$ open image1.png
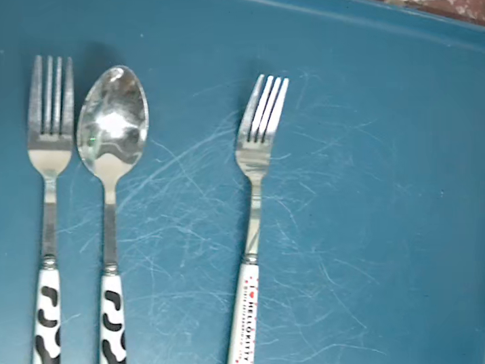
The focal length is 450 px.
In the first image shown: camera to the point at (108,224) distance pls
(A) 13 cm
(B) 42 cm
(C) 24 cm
(C)
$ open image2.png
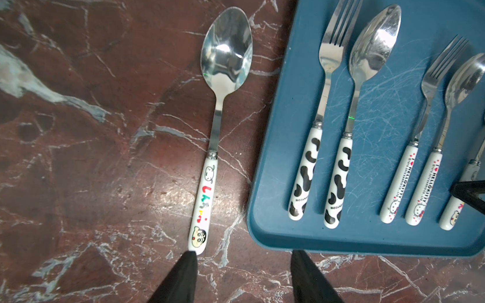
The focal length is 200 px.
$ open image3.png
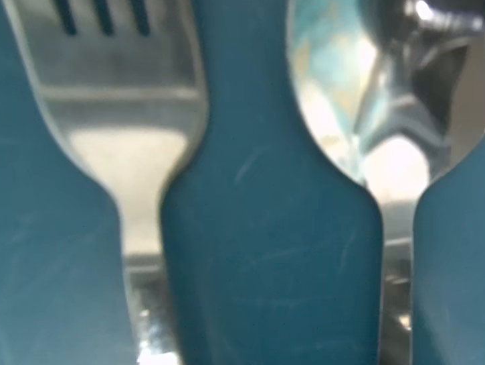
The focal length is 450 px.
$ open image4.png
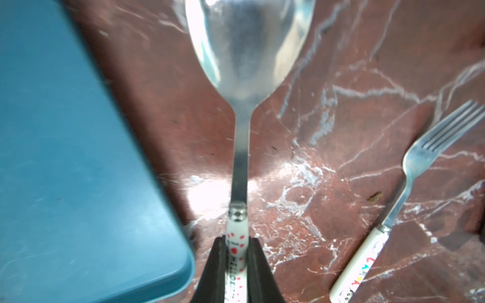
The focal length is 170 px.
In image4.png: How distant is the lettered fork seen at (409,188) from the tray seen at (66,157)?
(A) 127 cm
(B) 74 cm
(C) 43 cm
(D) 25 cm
(D)
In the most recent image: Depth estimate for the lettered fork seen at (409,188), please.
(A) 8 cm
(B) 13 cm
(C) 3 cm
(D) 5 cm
(B)
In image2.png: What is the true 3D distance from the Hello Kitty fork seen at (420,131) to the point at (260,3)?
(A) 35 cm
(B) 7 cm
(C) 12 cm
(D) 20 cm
(D)
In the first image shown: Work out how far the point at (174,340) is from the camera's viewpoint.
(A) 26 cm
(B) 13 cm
(A)
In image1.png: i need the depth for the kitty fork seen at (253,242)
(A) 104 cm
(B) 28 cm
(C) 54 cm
(B)
